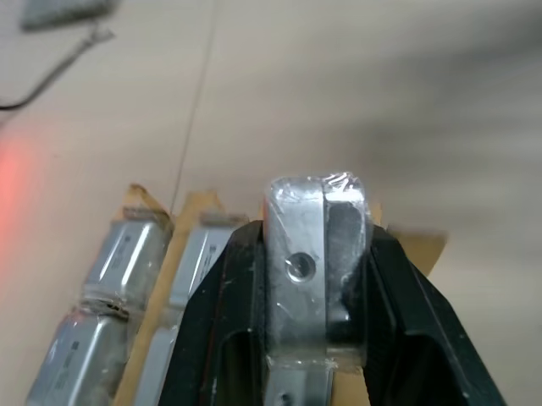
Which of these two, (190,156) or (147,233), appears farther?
(190,156)

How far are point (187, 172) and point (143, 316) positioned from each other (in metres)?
0.123

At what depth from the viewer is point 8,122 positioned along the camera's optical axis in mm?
317

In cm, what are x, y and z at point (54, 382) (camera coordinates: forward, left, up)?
(13.2, 8.6, -7.2)

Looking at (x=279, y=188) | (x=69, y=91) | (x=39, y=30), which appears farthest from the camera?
(x=39, y=30)

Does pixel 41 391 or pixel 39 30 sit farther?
pixel 39 30

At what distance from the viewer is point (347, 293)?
7.1 cm

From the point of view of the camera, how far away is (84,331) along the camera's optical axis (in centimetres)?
14.2

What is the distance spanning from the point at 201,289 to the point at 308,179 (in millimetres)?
36

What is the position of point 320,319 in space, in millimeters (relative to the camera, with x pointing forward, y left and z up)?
(70, -10, -24)

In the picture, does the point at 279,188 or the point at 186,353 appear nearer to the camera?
the point at 186,353

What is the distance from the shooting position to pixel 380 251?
0.073 metres

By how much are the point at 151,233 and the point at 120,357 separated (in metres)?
0.058

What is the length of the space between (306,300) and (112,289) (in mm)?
116

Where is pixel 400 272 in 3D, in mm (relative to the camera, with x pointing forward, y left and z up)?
(67, -26, -14)

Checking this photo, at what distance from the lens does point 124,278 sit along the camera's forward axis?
0.154 metres

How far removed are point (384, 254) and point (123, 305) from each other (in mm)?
124

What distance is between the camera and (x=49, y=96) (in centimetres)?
33.1

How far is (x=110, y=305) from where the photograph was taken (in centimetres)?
14.8

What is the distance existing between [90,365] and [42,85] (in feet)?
1.071

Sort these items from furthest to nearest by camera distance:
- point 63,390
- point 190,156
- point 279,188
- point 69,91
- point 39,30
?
point 39,30, point 69,91, point 190,156, point 63,390, point 279,188

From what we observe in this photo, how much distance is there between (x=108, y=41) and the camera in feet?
1.218

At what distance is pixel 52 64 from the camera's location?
36.3 cm
